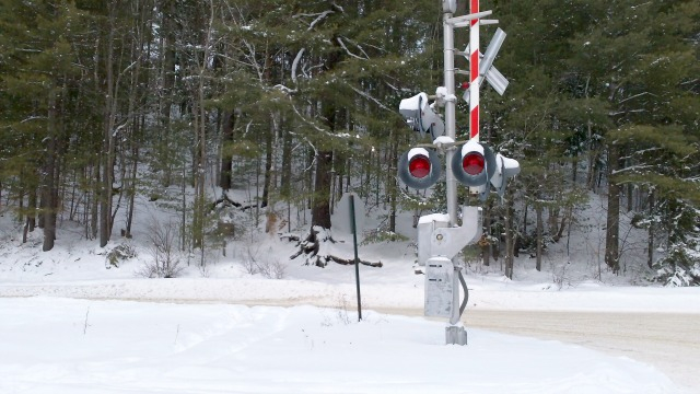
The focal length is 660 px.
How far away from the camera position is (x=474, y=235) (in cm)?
789

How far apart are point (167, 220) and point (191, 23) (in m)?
10.3

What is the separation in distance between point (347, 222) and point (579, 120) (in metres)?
14.2

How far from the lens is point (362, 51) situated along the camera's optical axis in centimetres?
2303

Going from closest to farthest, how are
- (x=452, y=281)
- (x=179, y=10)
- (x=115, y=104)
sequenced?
(x=452, y=281), (x=115, y=104), (x=179, y=10)

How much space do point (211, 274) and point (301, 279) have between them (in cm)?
309

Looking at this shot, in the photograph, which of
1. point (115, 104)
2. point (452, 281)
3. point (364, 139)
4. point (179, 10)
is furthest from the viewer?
point (179, 10)

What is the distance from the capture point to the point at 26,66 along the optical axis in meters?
25.0

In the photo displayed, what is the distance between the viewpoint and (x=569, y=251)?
89.7 feet

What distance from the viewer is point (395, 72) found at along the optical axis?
22.2 meters

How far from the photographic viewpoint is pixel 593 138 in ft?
85.6

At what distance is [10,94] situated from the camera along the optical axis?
25.8 meters

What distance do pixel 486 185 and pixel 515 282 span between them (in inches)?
557

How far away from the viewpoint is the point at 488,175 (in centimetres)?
746

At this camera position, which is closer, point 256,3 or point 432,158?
point 432,158

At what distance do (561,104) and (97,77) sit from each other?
19.0 meters

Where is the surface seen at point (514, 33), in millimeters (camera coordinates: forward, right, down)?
(22156, 5550, -5513)

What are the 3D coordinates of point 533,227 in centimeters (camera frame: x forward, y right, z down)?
(2833, 790, 130)

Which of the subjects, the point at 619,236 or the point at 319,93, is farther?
the point at 619,236

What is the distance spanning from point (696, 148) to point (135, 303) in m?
18.0

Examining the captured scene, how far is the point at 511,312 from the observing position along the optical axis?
15133 millimetres

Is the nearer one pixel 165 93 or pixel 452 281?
pixel 452 281

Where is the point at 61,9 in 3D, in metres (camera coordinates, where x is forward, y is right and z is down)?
(24.62, -10.80, -7.03)
